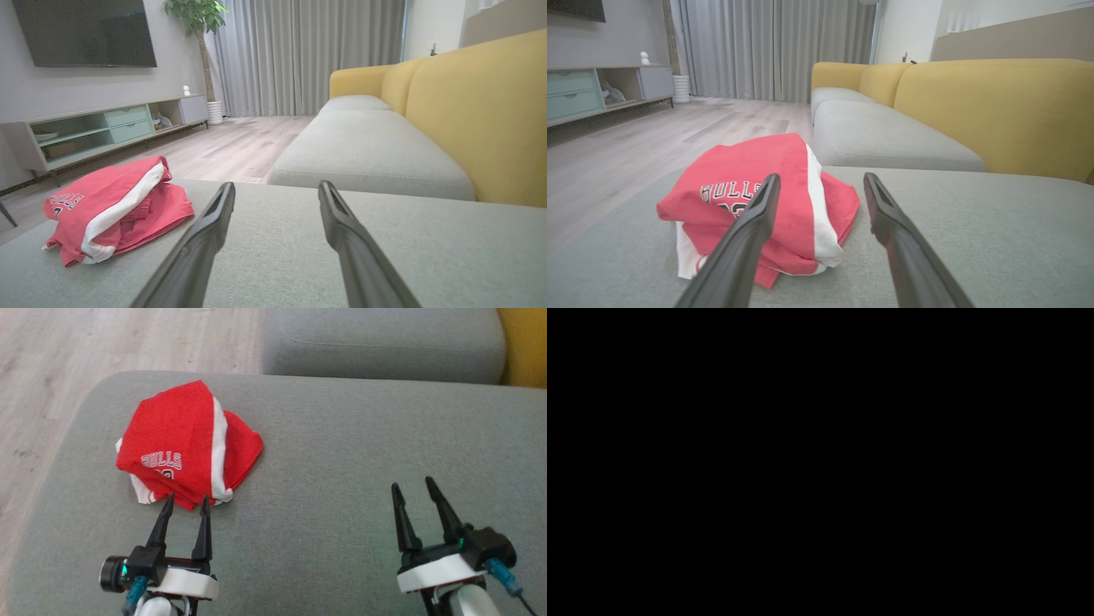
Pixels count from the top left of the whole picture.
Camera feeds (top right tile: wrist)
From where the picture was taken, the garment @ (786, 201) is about 20.3 cm away.
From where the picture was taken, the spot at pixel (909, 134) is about 77.7 cm away.
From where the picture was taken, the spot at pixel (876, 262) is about 22.2 cm away.
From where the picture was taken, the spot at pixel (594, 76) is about 146.6 cm away.
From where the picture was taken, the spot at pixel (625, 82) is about 192.4 cm away.
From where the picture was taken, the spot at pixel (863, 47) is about 329.4 cm away.
